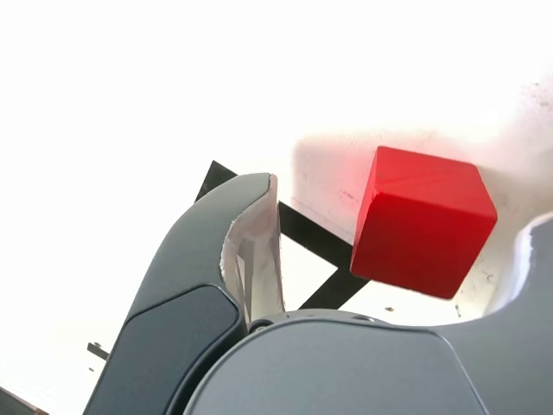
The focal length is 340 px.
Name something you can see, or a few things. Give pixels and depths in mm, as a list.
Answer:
- red cube [423, 220]: 107 mm

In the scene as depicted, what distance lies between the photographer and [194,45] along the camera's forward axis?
0.145 metres

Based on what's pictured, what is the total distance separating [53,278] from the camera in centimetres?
28.8

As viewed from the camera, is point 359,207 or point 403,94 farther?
point 359,207

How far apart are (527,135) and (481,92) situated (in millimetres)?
25

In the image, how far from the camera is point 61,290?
29.5cm

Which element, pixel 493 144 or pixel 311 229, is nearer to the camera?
pixel 493 144

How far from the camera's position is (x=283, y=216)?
180 millimetres

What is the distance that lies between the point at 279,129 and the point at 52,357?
40.2cm

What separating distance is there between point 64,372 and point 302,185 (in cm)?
40.5

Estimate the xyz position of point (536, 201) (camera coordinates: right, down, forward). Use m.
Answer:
(0.108, -0.003, 0.138)

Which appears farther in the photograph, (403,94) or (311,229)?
(311,229)

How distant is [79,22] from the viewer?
155 millimetres

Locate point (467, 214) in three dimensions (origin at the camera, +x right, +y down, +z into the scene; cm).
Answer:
(5.9, 0.2, 10.2)

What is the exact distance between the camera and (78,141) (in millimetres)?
194

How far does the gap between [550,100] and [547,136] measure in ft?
0.043

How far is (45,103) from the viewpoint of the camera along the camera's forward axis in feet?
0.611

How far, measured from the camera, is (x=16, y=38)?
0.169m
